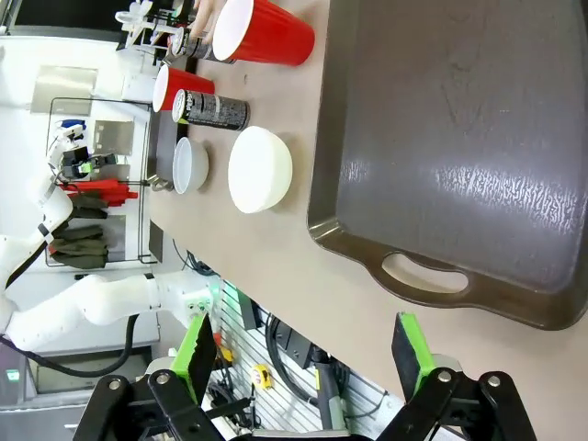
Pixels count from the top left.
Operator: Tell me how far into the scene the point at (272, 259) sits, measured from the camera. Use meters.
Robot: It's about 0.474 m away.
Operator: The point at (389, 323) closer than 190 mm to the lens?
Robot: No.
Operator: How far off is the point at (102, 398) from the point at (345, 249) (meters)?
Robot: approx 0.279 m
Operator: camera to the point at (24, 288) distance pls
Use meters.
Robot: Estimated at 3.031 m.
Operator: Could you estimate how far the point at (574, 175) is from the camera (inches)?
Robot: Around 6.8 in.
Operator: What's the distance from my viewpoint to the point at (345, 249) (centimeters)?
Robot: Roughly 33.3 cm.
